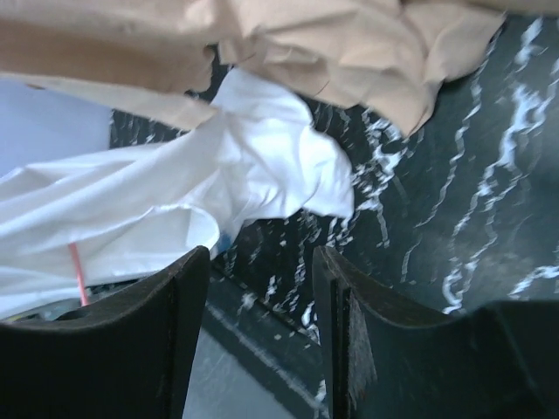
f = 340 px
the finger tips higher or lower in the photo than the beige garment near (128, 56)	lower
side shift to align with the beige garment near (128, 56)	left 10.6 cm
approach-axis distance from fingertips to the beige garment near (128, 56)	18.1 cm
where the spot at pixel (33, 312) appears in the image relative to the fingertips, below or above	below
